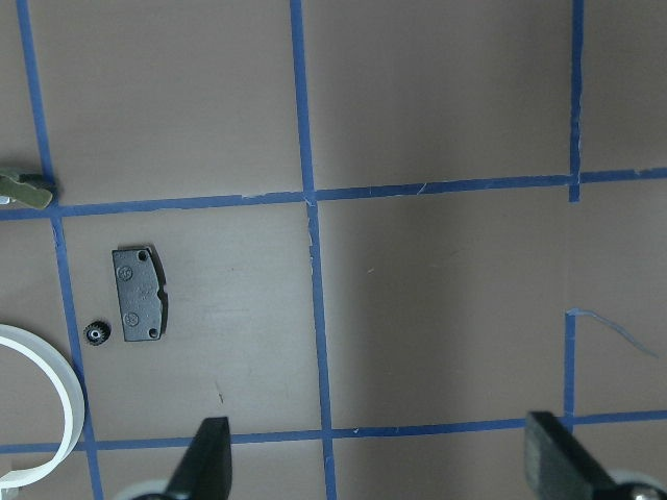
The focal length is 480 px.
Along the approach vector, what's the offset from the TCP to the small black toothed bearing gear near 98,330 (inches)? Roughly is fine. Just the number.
12
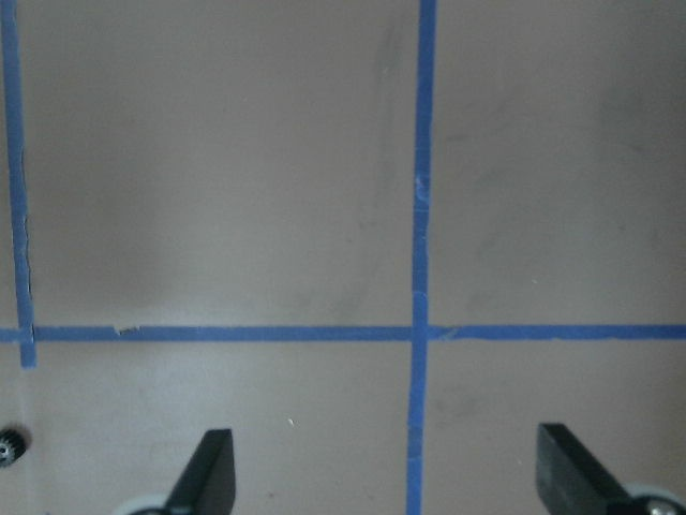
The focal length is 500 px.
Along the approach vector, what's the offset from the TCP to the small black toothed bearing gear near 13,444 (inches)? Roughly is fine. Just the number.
6
